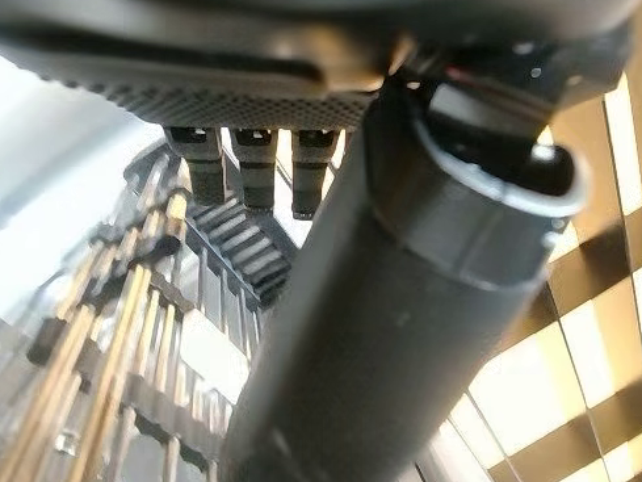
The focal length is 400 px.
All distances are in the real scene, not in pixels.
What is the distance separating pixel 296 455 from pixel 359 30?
2.65 inches

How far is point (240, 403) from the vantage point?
8.3 centimetres

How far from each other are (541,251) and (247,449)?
6.3 centimetres

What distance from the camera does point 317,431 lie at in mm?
67

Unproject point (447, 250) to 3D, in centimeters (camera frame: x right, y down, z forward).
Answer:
(1.6, 0.1, 5.2)

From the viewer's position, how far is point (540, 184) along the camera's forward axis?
0.184 ft

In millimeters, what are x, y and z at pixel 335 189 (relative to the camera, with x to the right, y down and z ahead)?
(2, -8, 64)

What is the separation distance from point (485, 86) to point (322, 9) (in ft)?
0.074

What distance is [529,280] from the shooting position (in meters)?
0.057

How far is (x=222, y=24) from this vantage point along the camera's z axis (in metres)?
0.052

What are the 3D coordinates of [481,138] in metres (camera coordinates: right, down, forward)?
(0.021, -0.013, 0.053)

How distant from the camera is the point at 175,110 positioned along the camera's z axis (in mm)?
75

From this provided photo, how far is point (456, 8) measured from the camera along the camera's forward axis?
0.049 meters

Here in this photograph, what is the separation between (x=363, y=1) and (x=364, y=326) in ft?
0.140

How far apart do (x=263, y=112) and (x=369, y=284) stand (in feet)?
0.123

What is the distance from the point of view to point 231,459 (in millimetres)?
84

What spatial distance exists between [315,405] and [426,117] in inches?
1.87

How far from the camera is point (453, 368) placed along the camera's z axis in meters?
0.061
